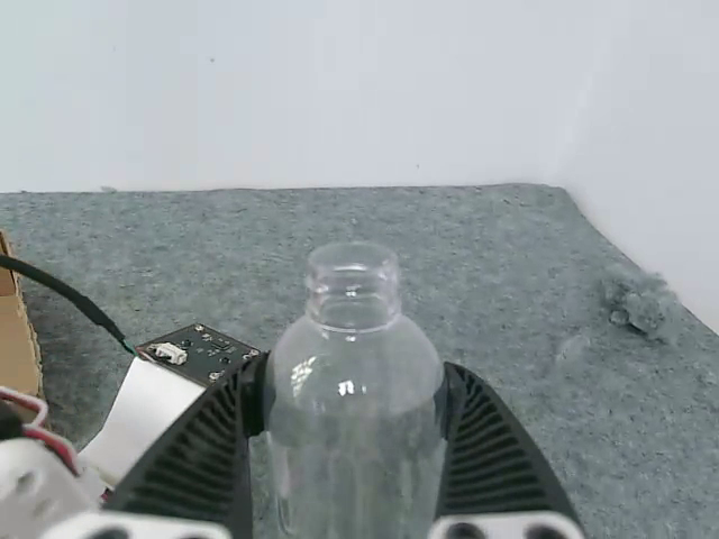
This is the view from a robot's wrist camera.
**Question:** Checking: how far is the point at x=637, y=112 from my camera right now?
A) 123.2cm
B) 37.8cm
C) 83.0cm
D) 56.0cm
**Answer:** D

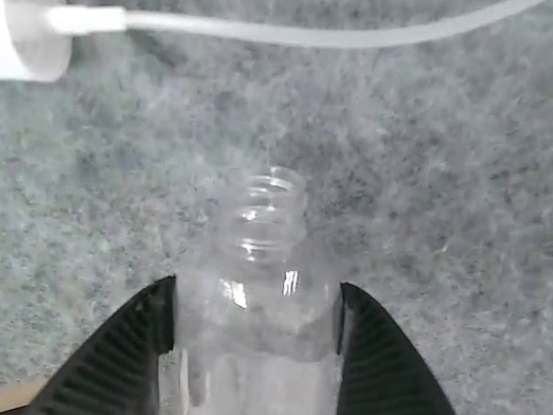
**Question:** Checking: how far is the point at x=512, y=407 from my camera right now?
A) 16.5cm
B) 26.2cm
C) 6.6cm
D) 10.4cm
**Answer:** A

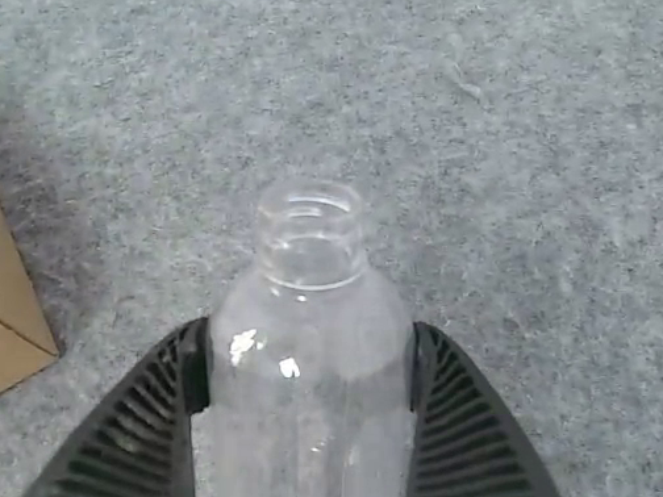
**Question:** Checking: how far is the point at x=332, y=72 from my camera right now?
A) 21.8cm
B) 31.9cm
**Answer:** B

